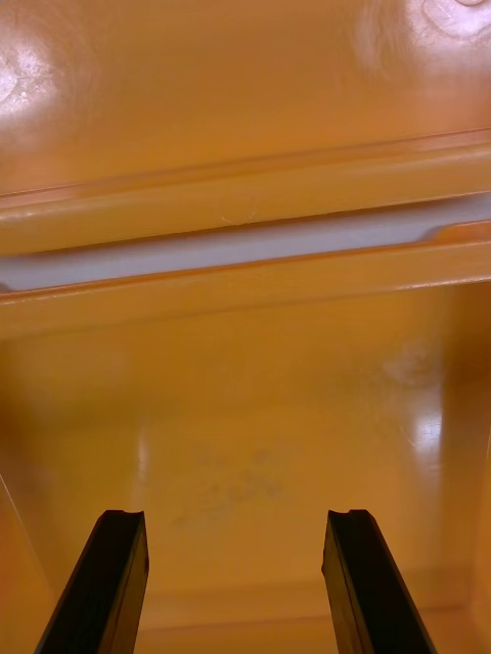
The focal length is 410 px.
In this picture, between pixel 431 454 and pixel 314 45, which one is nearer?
pixel 314 45

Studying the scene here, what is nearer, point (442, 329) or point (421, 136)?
point (421, 136)

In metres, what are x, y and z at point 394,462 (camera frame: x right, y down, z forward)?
(0.097, 0.084, 0.247)

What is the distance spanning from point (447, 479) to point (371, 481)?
0.048m

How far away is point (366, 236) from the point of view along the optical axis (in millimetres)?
198

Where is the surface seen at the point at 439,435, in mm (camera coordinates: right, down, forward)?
(121, 66, 240)

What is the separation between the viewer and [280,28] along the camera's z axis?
0.166 meters

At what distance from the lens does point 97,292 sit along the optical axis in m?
0.140

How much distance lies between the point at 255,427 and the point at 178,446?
0.156 feet

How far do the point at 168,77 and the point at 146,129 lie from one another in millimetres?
23

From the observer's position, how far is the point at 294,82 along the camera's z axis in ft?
0.567

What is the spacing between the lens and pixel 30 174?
0.186m

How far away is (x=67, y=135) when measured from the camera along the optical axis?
7.09 inches

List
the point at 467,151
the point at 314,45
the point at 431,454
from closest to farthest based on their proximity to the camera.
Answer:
the point at 467,151, the point at 314,45, the point at 431,454

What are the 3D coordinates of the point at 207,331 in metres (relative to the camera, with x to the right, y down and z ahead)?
(-0.016, 0.003, 0.215)

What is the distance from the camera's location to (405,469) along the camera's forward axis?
0.817 feet

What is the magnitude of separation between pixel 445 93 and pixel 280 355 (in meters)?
0.143

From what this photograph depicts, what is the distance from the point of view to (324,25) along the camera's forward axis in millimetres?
165

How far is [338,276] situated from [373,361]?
100 mm

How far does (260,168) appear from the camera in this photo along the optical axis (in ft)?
0.608

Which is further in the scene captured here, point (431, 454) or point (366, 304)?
point (431, 454)

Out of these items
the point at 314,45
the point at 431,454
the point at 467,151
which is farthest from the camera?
the point at 431,454

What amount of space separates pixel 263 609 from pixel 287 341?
0.215 m
